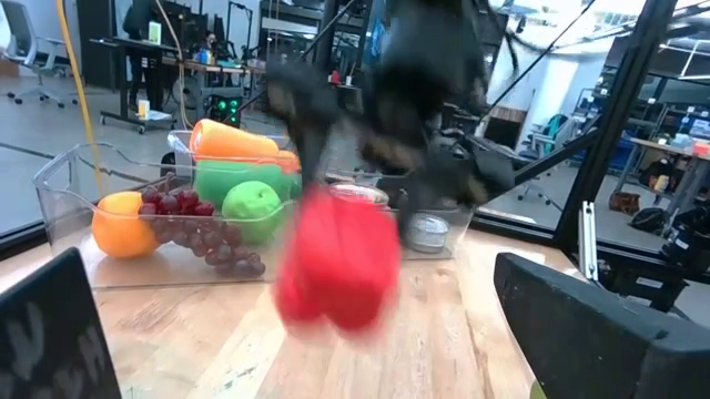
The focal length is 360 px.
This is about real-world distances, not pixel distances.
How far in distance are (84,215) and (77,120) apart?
14.839 feet

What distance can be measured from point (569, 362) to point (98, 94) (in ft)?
18.35

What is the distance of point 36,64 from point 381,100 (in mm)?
5662

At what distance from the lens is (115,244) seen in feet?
1.12

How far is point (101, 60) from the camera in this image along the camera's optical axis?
417.0 cm

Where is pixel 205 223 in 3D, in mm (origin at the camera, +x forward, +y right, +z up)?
(363, -154, -21)

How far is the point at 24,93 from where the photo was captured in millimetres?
4244

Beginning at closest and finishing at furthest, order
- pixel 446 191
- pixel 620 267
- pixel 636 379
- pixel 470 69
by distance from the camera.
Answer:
1. pixel 636 379
2. pixel 470 69
3. pixel 446 191
4. pixel 620 267

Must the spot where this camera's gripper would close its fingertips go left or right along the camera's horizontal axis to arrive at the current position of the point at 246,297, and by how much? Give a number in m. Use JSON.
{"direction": "left", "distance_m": 0.034}

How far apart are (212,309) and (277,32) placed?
5151mm

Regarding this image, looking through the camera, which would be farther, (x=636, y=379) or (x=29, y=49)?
(x=29, y=49)

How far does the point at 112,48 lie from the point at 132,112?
66.7 centimetres

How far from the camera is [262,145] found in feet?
1.95

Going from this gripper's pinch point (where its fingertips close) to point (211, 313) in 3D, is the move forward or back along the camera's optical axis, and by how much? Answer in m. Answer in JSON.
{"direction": "back", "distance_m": 0.041}

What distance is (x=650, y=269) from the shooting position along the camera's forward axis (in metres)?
0.69

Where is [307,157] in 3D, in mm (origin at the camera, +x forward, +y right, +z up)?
(227, -32, 28)

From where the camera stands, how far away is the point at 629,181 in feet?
15.67

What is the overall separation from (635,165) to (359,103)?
5.82 m

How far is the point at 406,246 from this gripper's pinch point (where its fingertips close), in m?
0.46

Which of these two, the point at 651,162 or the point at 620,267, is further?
the point at 651,162

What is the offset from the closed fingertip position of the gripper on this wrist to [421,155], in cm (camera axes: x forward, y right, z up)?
(14.0, 3.4, 5.2)

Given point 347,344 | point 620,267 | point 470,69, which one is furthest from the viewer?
point 620,267

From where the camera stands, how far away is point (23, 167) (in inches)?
99.73

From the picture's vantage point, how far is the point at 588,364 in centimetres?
7.0

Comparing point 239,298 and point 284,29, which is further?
point 284,29

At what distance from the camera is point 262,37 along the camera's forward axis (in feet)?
15.12

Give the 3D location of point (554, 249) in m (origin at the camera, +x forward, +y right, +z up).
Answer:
(0.695, 0.381, -0.091)
